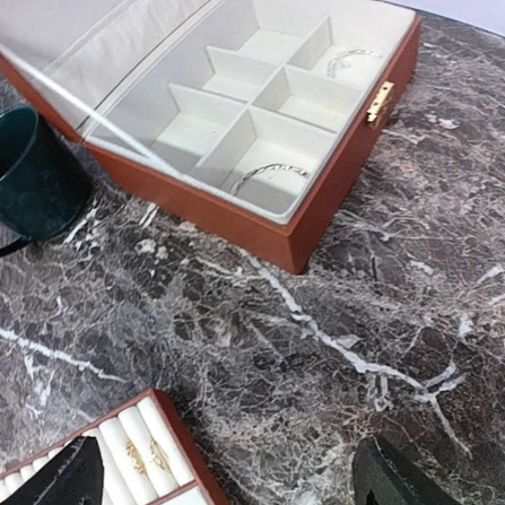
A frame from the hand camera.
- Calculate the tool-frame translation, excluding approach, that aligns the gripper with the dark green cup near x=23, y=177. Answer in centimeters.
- It's 14.5 cm left and 3.6 cm up in the gripper's frame.
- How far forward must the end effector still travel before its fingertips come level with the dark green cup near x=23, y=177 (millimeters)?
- 184 mm ahead.
